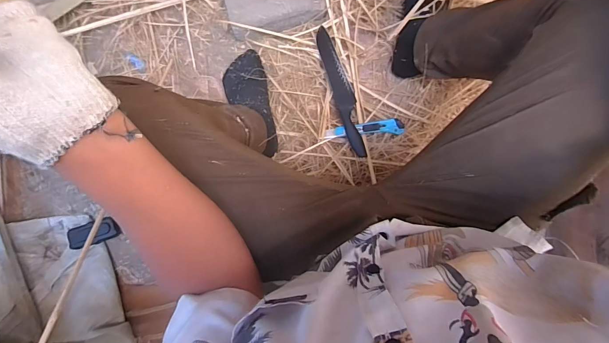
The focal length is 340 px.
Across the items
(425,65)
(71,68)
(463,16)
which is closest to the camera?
(71,68)

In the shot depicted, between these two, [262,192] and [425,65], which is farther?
[425,65]

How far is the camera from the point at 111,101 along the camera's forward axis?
246mm

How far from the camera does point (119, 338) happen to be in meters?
0.74

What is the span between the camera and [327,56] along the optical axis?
0.71 m

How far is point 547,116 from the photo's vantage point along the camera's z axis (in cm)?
35.6

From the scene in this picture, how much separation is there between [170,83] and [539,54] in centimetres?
69.6

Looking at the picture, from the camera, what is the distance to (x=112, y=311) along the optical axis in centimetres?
73.8

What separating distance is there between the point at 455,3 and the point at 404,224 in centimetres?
56.1

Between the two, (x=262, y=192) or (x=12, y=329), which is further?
(x=12, y=329)

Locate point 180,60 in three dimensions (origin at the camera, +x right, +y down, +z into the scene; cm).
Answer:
(-28.7, -25.5, 76.7)

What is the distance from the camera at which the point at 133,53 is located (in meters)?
0.76

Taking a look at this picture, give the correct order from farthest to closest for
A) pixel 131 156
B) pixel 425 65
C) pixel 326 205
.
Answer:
1. pixel 425 65
2. pixel 326 205
3. pixel 131 156

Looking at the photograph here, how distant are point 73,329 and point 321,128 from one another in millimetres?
662

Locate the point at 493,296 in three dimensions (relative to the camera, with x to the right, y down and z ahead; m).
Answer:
(0.127, 0.084, 0.229)

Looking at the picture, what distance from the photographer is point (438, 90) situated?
73.2 centimetres

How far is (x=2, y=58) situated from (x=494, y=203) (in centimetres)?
47.1

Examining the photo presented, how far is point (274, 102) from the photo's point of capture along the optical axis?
29.93 inches

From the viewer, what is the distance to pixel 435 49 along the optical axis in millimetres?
599

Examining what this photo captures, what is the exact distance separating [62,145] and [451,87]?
715 mm

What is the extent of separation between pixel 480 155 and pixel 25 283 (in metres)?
0.92

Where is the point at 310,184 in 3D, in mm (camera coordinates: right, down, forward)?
(7, 17, 437)

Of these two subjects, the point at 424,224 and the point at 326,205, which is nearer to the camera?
the point at 424,224
